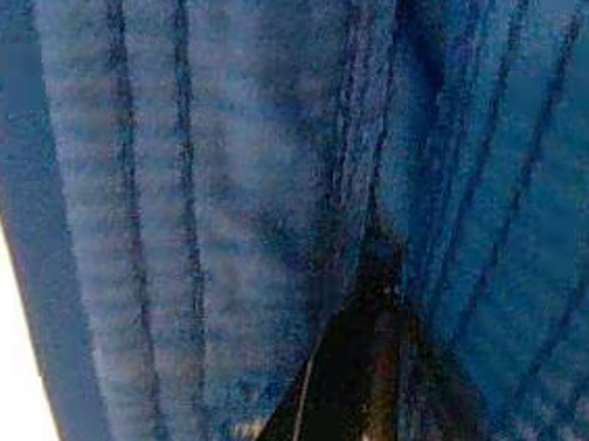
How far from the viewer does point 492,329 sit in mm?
85

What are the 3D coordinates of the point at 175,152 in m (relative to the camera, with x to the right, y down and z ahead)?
(-0.012, -0.007, 0.090)

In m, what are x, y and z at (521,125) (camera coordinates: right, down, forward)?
(0.020, -0.009, 0.073)

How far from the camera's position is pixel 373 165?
9.6cm

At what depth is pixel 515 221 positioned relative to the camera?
78mm

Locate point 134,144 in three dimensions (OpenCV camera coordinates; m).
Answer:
(-0.016, -0.008, 0.089)

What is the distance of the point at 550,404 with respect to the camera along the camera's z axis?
83 mm

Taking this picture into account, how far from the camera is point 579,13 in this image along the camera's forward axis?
66mm

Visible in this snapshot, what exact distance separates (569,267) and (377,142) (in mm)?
28

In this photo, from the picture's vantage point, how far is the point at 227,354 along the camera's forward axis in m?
0.10

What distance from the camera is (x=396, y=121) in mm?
94

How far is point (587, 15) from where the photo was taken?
65mm

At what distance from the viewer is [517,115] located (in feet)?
0.24
